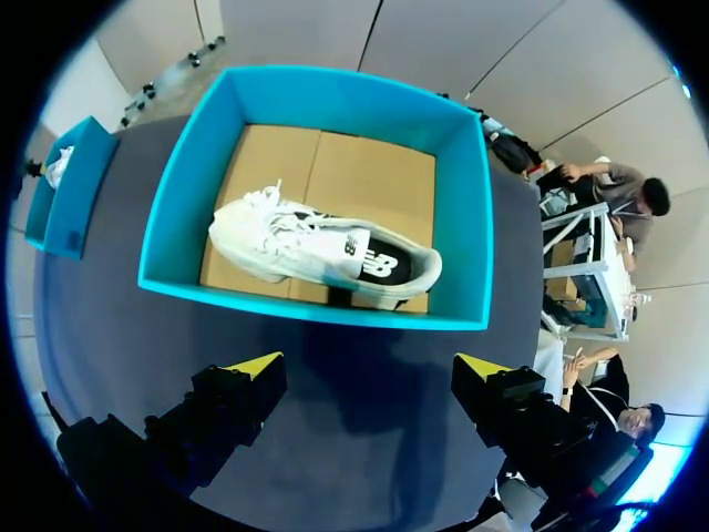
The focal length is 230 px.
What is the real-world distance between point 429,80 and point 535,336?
1.60 m

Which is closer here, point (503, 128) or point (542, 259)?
point (542, 259)

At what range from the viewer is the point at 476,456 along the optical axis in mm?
363

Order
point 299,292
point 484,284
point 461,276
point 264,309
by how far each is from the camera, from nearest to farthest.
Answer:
point 264,309 → point 484,284 → point 461,276 → point 299,292

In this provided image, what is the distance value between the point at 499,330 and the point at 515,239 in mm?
194

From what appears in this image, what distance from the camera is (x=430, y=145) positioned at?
0.36 metres

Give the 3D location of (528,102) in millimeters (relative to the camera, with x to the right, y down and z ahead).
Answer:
(1128, -1208, 1026)

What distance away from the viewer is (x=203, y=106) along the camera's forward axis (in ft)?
0.57

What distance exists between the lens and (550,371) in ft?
2.06

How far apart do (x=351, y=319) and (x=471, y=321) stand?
13.0cm

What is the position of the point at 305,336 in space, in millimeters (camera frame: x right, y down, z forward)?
(-92, 91, 315)

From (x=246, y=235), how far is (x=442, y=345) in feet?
1.09

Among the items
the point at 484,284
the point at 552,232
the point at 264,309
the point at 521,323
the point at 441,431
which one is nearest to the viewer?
the point at 264,309

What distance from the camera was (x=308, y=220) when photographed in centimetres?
23.7

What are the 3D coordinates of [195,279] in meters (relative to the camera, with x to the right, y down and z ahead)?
(-0.251, 0.010, 0.267)

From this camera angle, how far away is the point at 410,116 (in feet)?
0.96

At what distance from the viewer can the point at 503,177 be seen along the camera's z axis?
436 millimetres

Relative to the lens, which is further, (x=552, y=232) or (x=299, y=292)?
(x=552, y=232)

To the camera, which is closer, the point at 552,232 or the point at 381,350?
the point at 381,350

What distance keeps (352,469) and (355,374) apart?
20.0cm

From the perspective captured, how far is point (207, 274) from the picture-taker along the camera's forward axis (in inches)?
11.19

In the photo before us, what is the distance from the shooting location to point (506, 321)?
0.40m

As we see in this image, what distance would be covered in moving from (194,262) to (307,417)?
0.28m
